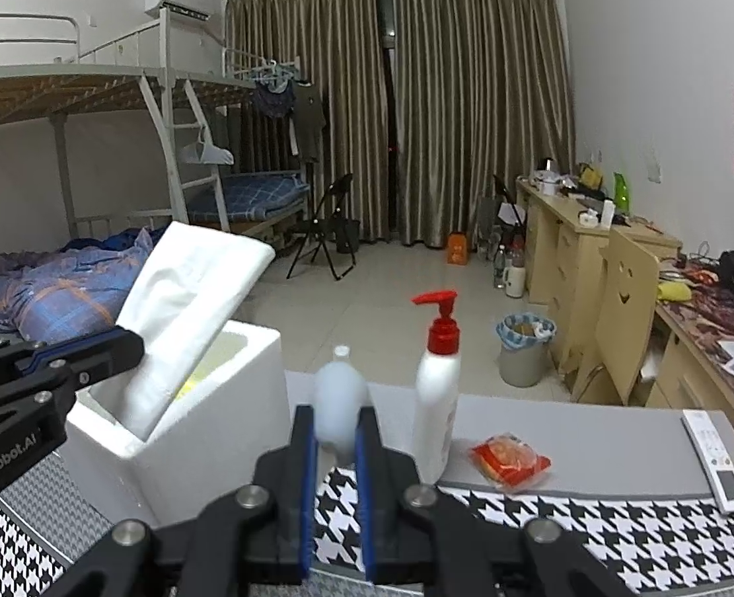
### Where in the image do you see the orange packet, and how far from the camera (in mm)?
(509, 458), 380 millimetres

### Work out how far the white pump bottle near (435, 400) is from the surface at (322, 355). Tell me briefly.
Best guess: 1754 millimetres.

